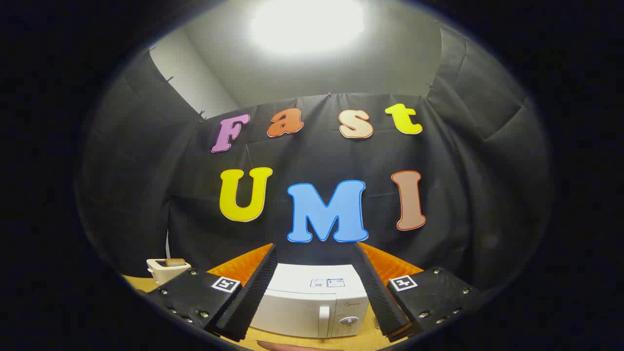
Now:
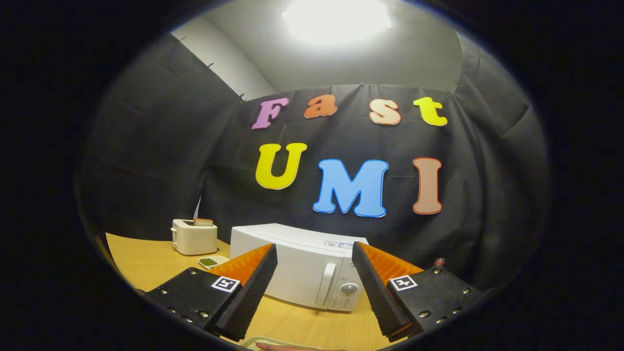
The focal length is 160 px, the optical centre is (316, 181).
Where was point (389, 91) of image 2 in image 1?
[359, 101]
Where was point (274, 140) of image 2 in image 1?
[236, 164]
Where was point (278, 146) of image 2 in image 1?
[240, 172]
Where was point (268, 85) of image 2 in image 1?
[230, 99]
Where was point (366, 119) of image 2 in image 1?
[336, 134]
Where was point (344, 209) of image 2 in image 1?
[322, 237]
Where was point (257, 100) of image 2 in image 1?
[217, 117]
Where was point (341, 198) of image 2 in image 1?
[318, 225]
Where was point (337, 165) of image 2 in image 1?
[308, 190]
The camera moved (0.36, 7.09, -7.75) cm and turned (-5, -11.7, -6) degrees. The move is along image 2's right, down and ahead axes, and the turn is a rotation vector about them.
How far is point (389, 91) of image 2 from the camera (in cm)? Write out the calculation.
In image 1: (359, 101)
Lens distortion: too large to triangulate
Estimated depth ~ 79.2 cm
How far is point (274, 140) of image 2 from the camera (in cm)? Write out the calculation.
In image 1: (236, 164)
Lens distortion: too large to triangulate
Estimated depth ~ 91.8 cm
